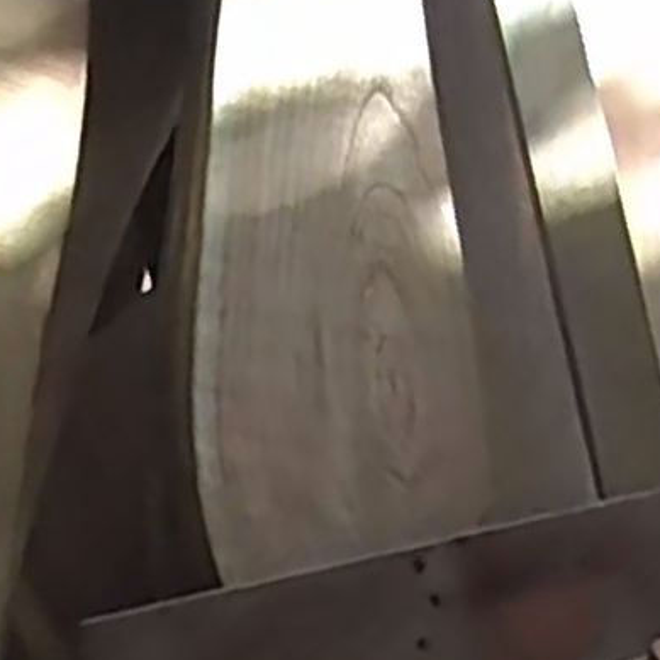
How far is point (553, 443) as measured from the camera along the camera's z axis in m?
0.75

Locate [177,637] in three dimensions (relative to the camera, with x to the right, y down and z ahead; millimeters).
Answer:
(-75, 149, 652)

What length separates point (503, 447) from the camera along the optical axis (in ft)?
2.45

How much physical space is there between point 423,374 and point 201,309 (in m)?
0.13

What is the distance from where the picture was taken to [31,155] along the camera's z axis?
69.1 cm

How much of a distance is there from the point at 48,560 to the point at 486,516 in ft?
0.79

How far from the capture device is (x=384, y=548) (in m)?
0.72

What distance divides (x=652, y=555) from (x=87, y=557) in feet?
1.00

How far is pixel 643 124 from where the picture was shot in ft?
2.88

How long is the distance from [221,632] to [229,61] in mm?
303

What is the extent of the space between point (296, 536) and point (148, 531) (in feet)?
0.26

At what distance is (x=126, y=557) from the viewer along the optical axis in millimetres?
706

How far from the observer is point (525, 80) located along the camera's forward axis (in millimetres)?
761

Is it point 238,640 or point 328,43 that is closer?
point 238,640

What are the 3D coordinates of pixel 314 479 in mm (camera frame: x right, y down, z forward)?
(-8, 80, 709)

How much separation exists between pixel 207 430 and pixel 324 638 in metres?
0.12

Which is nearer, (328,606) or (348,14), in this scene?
(328,606)

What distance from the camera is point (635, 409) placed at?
0.75 m

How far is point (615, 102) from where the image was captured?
0.88 meters

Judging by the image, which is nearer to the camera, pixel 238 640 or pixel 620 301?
pixel 238 640

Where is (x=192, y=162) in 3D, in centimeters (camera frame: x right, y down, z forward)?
(-7.6, -9.3, 71.4)
